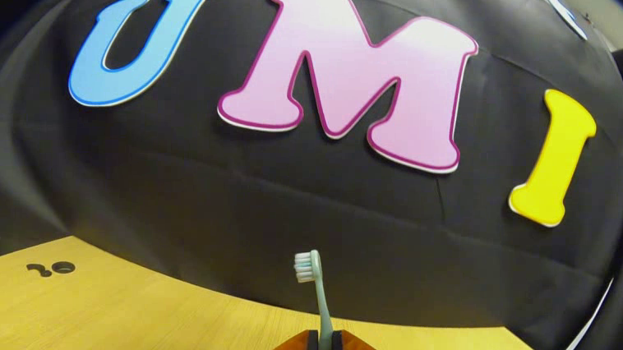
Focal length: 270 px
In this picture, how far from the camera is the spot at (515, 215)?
37.6 cm
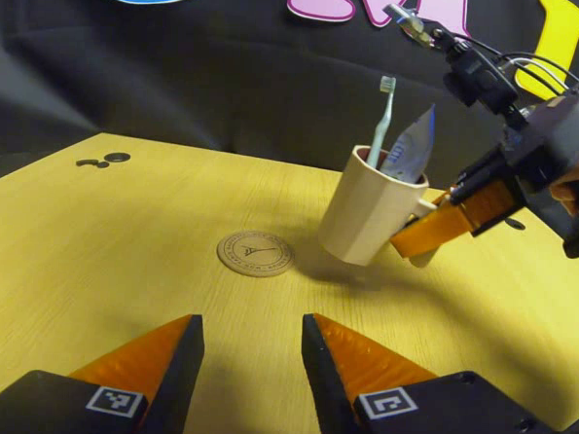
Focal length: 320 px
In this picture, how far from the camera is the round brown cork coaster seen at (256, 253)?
36.8 cm
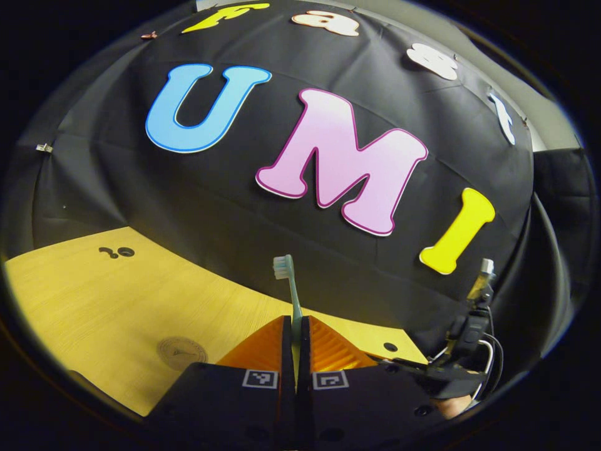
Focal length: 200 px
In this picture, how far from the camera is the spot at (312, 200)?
46.6 cm
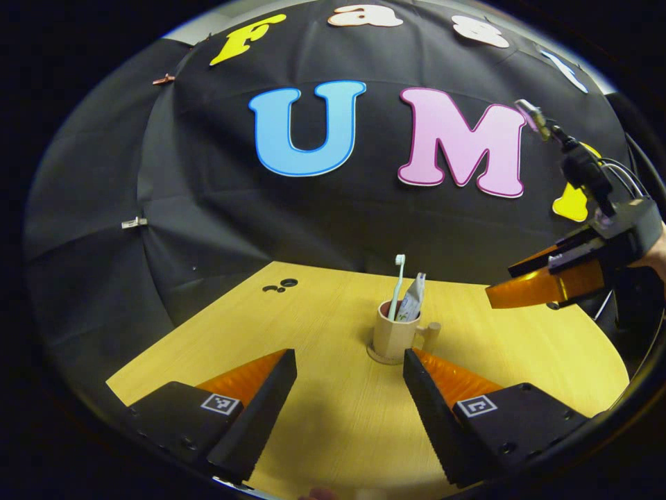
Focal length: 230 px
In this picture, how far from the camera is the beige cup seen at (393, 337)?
33.5 cm
